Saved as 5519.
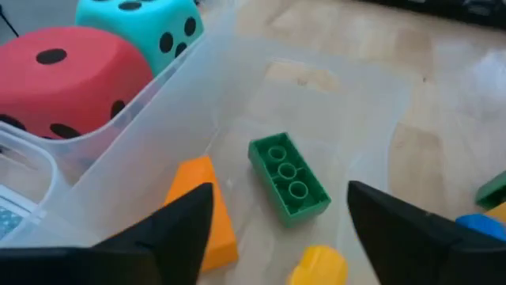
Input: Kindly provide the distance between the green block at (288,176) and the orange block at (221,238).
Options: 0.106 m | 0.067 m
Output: 0.067 m
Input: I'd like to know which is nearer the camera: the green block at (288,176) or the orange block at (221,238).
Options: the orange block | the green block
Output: the orange block
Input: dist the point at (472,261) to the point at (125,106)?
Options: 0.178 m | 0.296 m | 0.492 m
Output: 0.178 m
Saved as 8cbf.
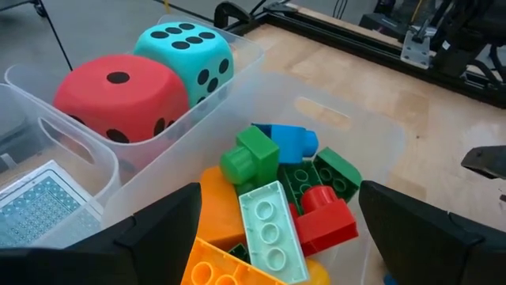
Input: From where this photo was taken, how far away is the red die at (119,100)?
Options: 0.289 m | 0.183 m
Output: 0.183 m
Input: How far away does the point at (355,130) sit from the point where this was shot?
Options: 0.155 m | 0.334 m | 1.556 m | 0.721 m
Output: 0.334 m
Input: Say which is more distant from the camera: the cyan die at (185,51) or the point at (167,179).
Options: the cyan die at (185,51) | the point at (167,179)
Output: the cyan die at (185,51)
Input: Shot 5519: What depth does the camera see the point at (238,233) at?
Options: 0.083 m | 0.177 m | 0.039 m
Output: 0.177 m
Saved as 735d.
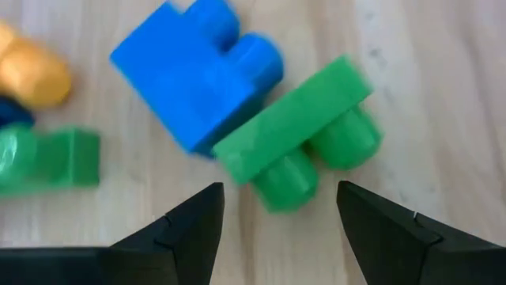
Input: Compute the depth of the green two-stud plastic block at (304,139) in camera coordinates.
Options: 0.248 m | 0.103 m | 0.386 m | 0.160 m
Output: 0.103 m
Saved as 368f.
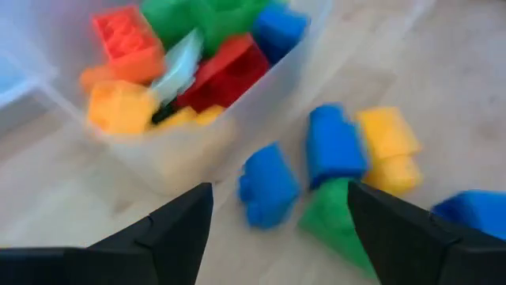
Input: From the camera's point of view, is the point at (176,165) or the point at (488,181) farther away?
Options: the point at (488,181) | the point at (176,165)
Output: the point at (488,181)
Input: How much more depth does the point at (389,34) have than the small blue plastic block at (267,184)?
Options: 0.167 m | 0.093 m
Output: 0.167 m
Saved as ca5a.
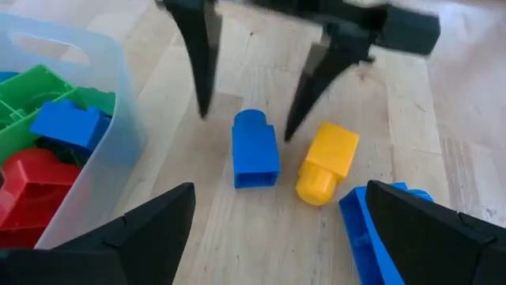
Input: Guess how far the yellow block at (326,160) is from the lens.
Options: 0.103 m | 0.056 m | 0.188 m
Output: 0.188 m
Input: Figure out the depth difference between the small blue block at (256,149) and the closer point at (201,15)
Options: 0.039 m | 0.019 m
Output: 0.039 m
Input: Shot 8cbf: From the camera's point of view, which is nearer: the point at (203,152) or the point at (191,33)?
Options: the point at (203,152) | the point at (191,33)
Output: the point at (203,152)
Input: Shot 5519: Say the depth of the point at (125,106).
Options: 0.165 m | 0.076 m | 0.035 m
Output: 0.165 m
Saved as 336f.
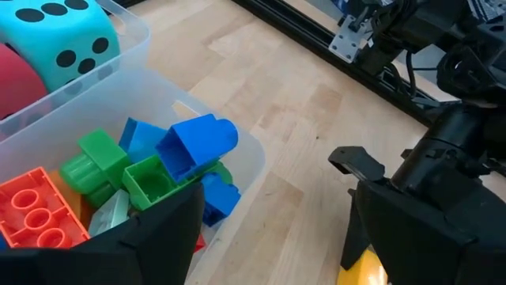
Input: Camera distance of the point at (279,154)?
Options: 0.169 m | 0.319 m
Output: 0.319 m
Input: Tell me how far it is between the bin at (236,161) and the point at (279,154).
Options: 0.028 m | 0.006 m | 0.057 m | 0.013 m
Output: 0.057 m
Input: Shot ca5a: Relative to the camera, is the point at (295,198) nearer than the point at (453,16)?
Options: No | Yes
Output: Yes
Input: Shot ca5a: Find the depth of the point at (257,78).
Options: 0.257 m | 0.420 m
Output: 0.257 m
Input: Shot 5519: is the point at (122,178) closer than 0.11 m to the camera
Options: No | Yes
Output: No
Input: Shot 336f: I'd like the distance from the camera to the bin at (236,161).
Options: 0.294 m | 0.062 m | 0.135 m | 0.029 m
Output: 0.294 m
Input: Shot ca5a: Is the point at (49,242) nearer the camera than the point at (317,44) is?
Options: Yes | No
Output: Yes
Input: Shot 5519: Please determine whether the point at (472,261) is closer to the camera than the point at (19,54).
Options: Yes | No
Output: Yes
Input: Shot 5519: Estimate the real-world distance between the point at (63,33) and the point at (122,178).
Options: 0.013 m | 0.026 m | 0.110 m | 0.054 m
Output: 0.110 m
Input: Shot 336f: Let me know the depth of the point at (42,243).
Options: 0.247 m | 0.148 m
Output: 0.148 m
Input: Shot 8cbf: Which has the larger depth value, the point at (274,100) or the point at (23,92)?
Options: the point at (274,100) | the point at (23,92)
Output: the point at (274,100)
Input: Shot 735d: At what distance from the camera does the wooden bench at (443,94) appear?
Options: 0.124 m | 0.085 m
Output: 0.124 m
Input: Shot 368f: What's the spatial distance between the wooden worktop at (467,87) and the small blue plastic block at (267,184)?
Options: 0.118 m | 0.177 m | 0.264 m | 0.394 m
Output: 0.264 m
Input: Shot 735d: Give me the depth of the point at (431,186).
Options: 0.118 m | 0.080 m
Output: 0.118 m
